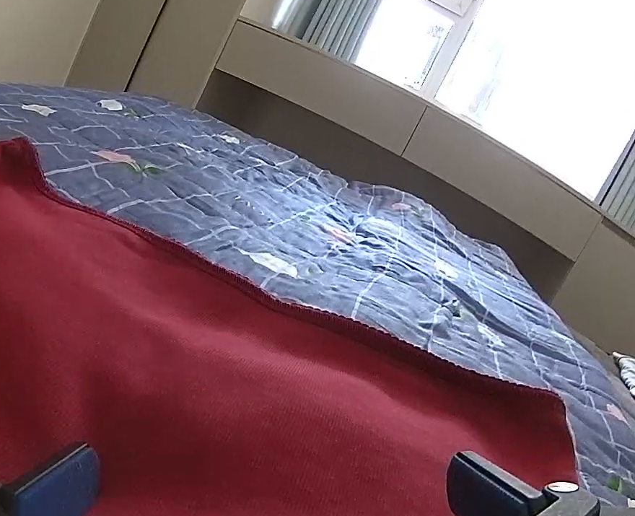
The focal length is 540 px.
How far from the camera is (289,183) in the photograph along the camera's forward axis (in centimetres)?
88.7

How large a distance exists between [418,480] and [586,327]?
174.5 centimetres

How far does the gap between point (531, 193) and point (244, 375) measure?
5.346 feet

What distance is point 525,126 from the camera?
6.978 ft

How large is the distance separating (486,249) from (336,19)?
1.295 m

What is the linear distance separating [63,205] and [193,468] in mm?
214

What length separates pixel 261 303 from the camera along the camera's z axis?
29.4 cm

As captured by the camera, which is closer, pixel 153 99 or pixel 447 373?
pixel 447 373

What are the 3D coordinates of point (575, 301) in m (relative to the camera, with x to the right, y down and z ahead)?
(0.871, 0.123, 1.668)

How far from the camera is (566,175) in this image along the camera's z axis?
2.101 m

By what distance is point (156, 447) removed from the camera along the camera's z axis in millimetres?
154

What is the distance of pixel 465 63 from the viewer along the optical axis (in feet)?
7.115

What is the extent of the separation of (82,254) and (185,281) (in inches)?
2.42

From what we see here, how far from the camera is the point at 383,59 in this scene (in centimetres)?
222.1

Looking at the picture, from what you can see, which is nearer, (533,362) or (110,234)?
(110,234)

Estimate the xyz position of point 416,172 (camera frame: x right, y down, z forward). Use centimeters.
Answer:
(33.7, -29.2, 180.1)

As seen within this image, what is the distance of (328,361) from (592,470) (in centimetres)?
24.1

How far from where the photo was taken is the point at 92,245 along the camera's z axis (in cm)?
25.8

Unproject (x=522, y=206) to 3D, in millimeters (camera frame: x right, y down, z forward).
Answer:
(659, -179, 1653)

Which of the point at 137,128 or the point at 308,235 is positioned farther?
the point at 137,128

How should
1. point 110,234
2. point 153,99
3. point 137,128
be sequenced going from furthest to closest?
1. point 153,99
2. point 137,128
3. point 110,234

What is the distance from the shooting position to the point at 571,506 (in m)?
0.080

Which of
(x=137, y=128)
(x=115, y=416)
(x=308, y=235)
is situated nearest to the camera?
(x=115, y=416)
